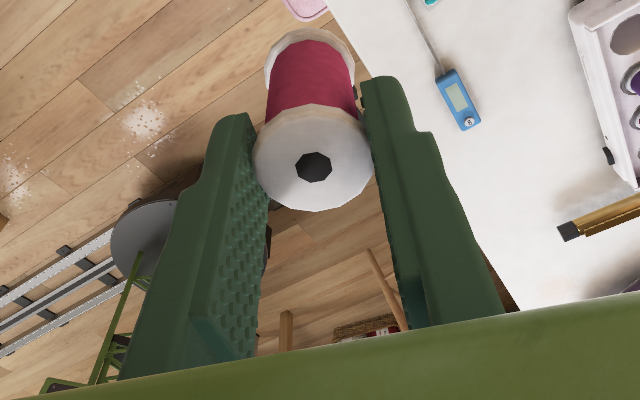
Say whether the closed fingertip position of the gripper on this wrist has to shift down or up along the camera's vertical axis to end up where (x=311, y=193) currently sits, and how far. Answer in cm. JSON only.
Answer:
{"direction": "down", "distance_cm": 2.8}

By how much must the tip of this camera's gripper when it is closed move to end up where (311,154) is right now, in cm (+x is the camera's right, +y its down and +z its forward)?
(0.0, 1.8, -2.8)

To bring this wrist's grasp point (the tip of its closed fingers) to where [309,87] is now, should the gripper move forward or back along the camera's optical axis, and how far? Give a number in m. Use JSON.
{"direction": "back", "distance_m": 0.020}

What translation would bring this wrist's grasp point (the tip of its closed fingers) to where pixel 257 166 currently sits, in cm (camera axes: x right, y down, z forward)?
(-1.4, 2.1, -2.6)

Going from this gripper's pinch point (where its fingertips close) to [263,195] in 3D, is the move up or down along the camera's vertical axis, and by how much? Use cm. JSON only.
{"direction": "down", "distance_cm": 2.8}

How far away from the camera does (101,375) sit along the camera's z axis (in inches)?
43.89

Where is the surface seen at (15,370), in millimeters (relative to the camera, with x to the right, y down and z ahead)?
(-1576, 882, 2329)

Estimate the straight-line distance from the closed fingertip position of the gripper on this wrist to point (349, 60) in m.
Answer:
0.027

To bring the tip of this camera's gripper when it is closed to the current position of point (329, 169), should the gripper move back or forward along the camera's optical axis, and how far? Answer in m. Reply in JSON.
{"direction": "back", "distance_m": 0.025}

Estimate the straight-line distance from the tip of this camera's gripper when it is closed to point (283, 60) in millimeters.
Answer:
18

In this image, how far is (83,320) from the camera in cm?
207.1

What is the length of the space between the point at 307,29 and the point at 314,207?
0.210 ft

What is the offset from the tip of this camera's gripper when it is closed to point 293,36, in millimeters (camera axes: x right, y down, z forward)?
(-6, -26, 8)

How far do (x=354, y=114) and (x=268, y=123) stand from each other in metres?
0.027

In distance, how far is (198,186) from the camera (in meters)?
0.104

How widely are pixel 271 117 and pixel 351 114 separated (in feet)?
0.071

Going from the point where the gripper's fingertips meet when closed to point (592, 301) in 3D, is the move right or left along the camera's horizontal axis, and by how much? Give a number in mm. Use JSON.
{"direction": "right", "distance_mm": 31}

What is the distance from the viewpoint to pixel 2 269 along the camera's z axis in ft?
6.024

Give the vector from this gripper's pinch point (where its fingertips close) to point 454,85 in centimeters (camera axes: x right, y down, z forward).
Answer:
(15.3, -9.9, 36.2)

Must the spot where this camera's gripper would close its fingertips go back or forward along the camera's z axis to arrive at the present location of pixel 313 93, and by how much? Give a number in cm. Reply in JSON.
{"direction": "back", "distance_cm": 2.3}
